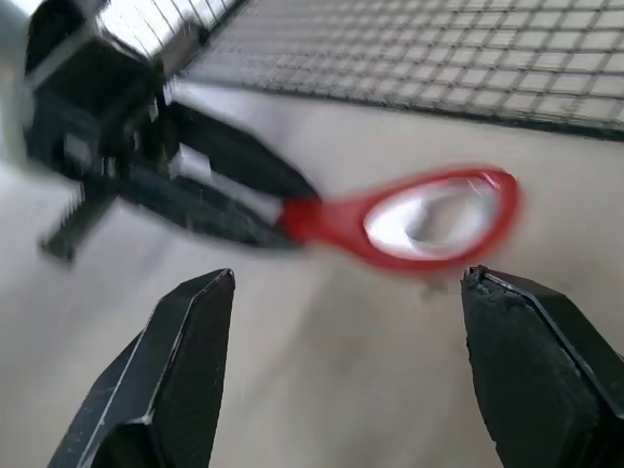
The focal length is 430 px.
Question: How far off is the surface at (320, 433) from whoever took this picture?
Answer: 0.121 m

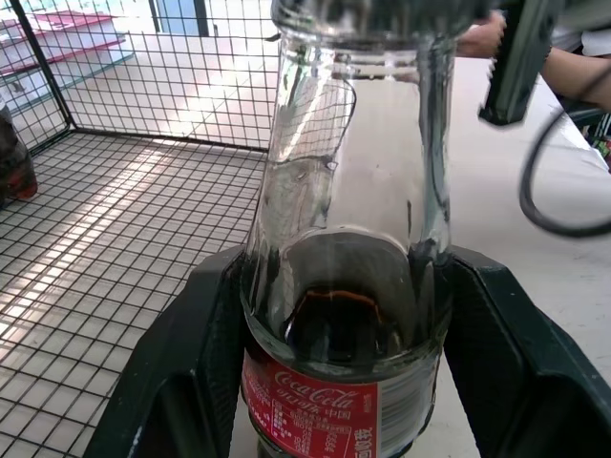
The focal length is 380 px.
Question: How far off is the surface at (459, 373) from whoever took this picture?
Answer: 0.078 m

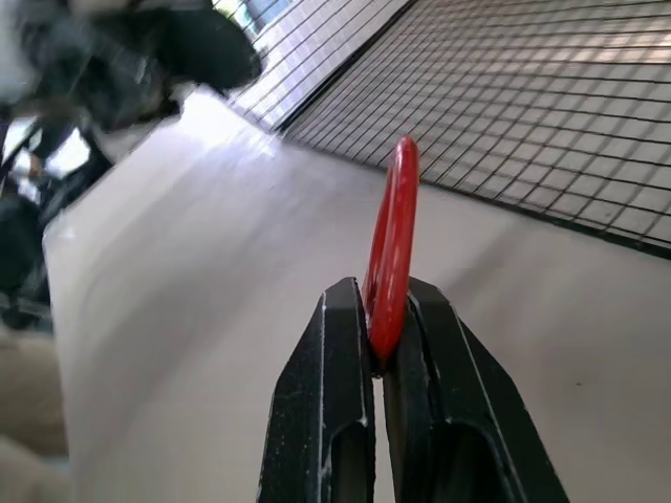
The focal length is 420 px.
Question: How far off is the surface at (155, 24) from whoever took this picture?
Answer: 0.156 m

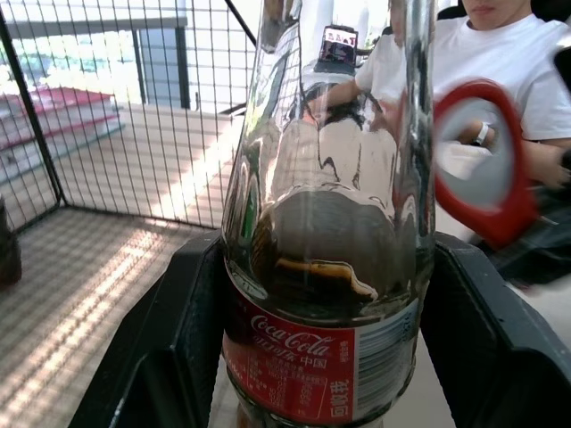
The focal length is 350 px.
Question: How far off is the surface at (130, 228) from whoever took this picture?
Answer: 0.324 m

